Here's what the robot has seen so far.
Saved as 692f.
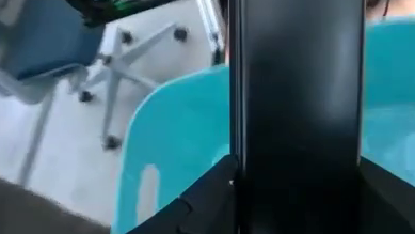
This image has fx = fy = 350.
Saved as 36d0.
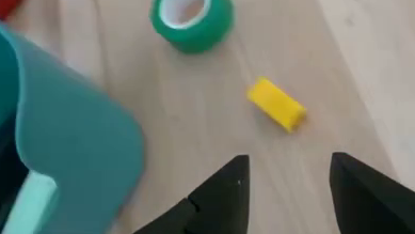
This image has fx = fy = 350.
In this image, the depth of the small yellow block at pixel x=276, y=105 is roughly 21.7 cm.
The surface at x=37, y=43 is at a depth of 37.4 cm.
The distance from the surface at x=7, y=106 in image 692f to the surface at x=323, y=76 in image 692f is 266.1 cm.
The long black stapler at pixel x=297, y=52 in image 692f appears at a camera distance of 8.1 cm.
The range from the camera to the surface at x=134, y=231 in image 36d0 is 26.2 cm.
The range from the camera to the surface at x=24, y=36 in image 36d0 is 38.5 cm.
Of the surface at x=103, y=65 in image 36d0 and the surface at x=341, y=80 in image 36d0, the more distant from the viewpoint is the surface at x=103, y=65 in image 36d0.
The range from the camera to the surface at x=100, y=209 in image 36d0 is 23.7 cm.
